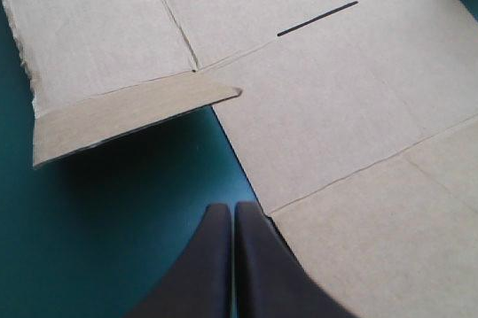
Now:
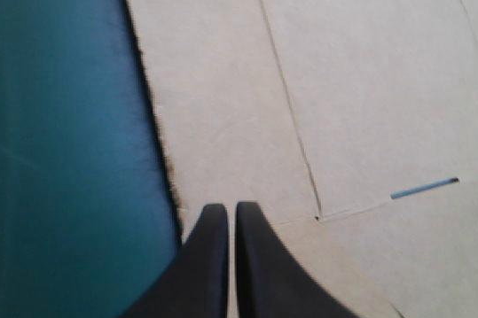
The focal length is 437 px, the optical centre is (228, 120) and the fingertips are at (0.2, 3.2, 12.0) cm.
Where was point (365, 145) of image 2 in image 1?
out of view
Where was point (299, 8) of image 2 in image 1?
out of view
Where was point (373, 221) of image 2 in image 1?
[259, 60]
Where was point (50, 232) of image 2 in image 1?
out of view
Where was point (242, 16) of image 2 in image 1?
out of view
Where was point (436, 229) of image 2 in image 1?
[340, 53]
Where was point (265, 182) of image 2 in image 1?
[128, 46]
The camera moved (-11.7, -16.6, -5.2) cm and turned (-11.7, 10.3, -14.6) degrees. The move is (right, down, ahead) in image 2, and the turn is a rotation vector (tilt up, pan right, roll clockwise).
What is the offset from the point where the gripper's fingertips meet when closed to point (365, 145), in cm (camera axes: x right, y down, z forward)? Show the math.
Same point in image 1: out of view, so can't triangulate
Depth by eye ≈ 32.7 cm
Right of the camera = (x − centre x) × depth ÷ focal length = (365 − 228) × 32.7 ÷ 437 = 10.3 cm
Down from the camera = (y − centre y) × depth ÷ focal length = (145 − 120) × 32.7 ÷ 437 = 1.9 cm
From the fingertips = (right, down, depth) − fingertips = (10.3, 1.9, 32.7) − (0.2, 3.2, 12.0) = (10.1, -1.3, 20.7) cm
Would the fingertips close on that exact spot? no
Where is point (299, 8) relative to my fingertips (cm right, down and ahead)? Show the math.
Same point in image 1: out of view, so can't triangulate
Depth by eye ≈ 33.6 cm
Right of the camera = (x − centre x) × depth ÷ focal length = (299 − 228) × 33.6 ÷ 437 = 5.5 cm
Down from the camera = (y − centre y) × depth ÷ focal length = (8 − 120) × 33.6 ÷ 437 = -8.6 cm
From the fingertips = (right, down, depth) − fingertips = (5.5, -8.6, 33.6) − (0.2, 3.2, 12.0) = (5.3, -11.8, 21.6) cm
Would the fingertips close on that exact spot? no
